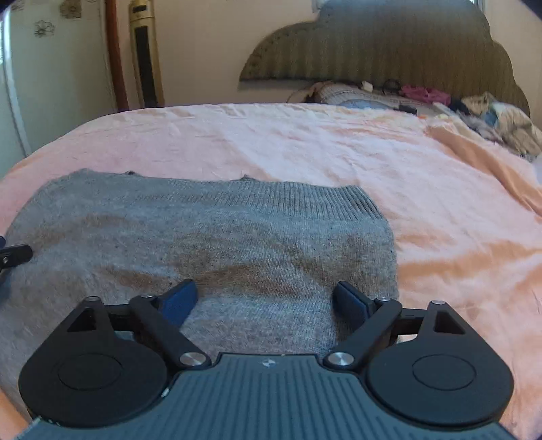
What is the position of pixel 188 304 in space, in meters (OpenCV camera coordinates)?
(-0.043, 0.043, 0.129)

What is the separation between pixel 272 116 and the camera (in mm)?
467

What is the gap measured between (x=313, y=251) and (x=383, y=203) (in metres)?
0.102

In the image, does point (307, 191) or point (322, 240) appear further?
point (307, 191)

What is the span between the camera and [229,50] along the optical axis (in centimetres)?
105.3

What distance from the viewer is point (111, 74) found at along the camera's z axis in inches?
42.32

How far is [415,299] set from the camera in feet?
0.443

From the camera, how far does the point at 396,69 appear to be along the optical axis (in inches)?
39.70

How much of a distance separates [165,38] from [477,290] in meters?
1.535

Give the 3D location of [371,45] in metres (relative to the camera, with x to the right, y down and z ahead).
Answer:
(0.526, -0.912, 0.949)

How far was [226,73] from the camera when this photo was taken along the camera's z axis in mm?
1132

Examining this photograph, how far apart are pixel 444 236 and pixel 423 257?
3.8 centimetres

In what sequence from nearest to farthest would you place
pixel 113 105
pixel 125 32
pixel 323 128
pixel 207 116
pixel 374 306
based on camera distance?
1. pixel 374 306
2. pixel 323 128
3. pixel 207 116
4. pixel 125 32
5. pixel 113 105

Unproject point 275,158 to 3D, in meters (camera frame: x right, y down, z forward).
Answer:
(0.010, -0.086, 0.309)

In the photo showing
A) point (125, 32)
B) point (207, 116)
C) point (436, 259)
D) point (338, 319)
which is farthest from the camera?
point (125, 32)

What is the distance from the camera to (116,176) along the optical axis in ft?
0.907

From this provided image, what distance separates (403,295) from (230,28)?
1366 mm

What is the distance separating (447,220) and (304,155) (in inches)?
7.55

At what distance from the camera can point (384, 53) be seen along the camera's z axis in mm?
962

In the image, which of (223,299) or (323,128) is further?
(323,128)

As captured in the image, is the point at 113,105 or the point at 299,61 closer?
the point at 299,61

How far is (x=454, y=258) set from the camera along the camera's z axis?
156 mm

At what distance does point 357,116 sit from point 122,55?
1.413 m
